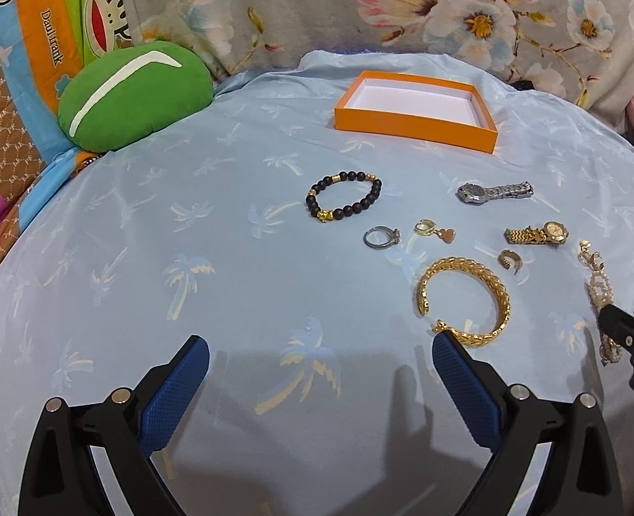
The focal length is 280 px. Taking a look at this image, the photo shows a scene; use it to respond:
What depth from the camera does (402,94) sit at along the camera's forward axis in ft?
1.357

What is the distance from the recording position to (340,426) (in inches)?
4.34

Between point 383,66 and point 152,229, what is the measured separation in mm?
494

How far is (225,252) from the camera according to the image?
0.632 feet

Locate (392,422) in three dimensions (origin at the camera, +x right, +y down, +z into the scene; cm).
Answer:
(3.4, 7.5, 10.8)

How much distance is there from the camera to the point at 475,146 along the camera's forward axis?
10.87 inches

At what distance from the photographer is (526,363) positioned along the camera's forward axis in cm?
11.5

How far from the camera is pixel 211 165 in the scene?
0.291 metres

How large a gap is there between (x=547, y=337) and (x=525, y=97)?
52.7 cm

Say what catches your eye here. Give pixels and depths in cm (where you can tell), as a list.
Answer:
- braided gold bangle (464, 297)
- shallow orange cardboard box (414, 128): 29.3 cm

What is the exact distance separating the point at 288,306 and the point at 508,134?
38.0 centimetres

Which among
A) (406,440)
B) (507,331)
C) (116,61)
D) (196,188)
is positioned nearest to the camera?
(406,440)

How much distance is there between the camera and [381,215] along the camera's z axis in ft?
0.680

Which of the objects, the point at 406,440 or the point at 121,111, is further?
the point at 121,111

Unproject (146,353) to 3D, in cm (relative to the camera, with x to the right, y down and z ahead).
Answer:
(-10.2, 5.7, 13.9)

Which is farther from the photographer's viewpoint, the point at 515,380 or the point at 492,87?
the point at 492,87

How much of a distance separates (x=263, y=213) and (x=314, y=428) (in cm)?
16.2

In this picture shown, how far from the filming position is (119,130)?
393 millimetres
